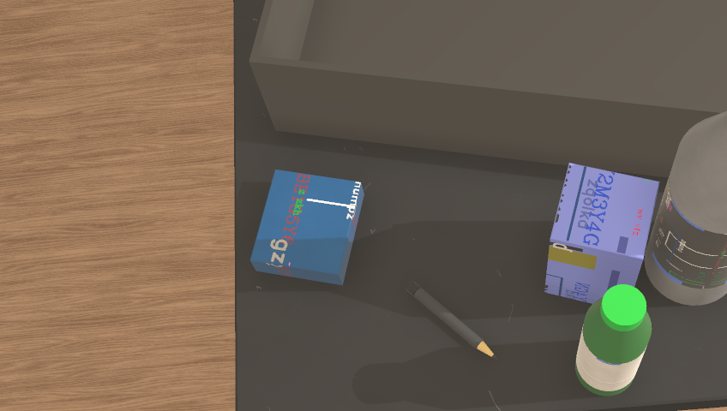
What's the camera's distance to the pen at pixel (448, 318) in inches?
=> 35.9 inches
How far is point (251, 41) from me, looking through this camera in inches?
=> 41.8 inches
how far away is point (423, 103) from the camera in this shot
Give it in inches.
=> 36.0 inches
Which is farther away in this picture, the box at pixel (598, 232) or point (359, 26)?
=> point (359, 26)
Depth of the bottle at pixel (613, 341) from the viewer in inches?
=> 30.4 inches
